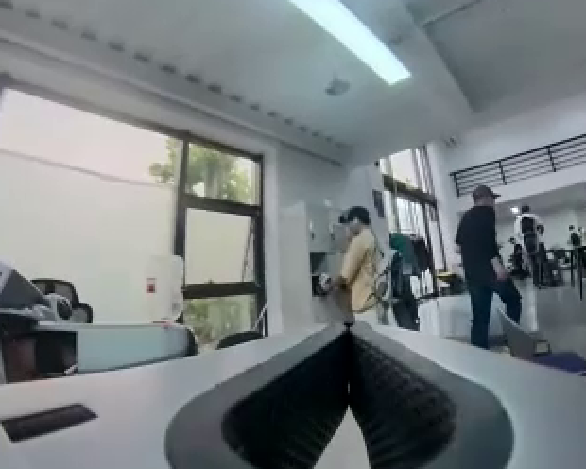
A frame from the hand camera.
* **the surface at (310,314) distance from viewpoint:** 270 centimeters.
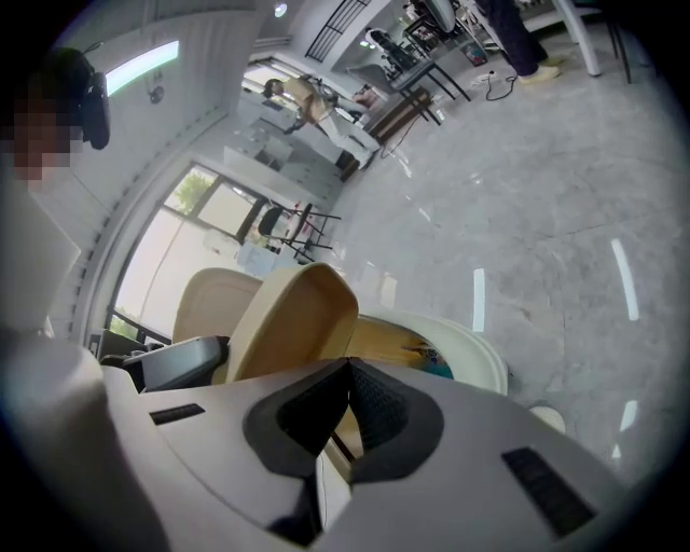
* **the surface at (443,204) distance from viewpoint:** 67 centimeters.
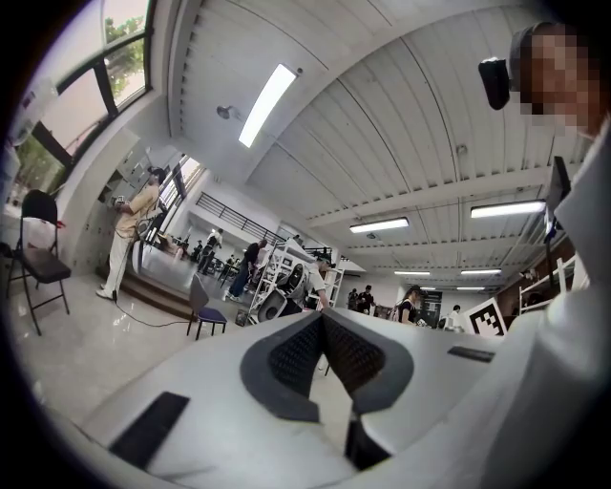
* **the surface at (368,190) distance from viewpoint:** 244 centimeters.
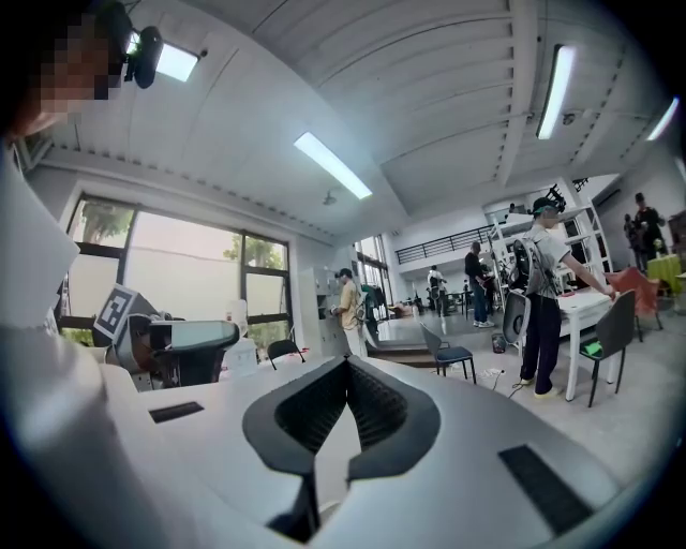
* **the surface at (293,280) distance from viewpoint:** 313 centimeters.
